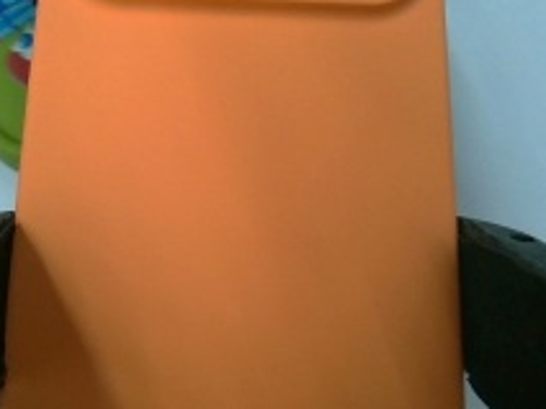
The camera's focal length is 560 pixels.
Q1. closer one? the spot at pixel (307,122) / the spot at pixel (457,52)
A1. spot at pixel (307,122)

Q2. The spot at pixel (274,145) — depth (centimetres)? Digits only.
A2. 8.4

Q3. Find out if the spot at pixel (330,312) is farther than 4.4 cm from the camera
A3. Yes.

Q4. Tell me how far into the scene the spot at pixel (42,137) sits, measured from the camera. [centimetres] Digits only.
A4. 7.9

